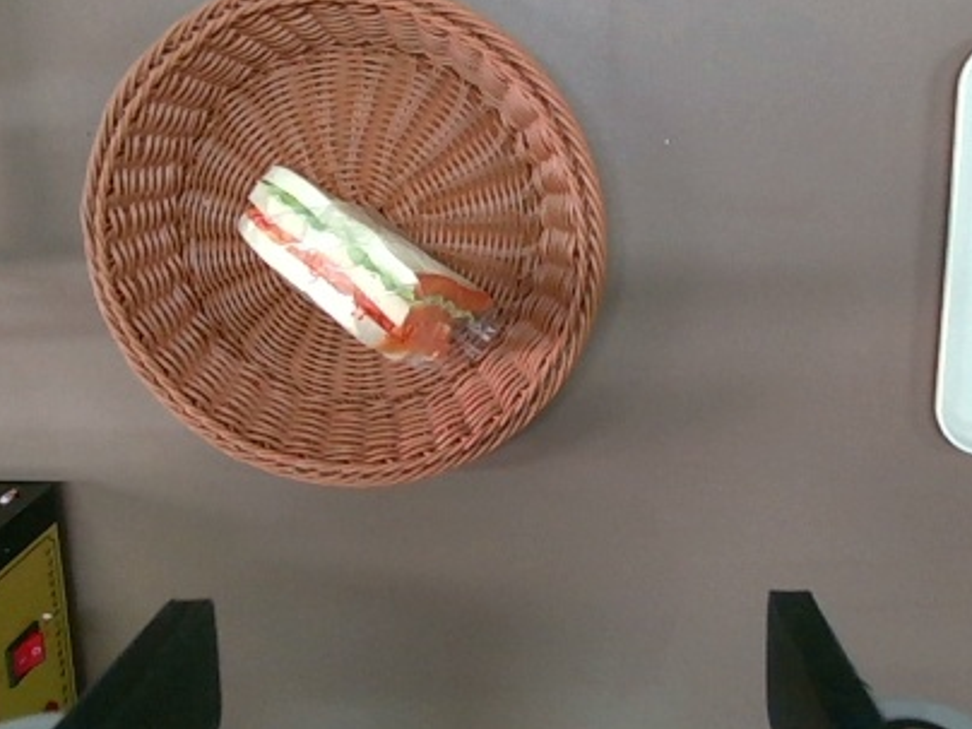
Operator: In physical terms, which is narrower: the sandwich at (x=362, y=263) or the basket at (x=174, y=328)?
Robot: The sandwich
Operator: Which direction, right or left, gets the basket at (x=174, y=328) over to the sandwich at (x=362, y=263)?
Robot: Right
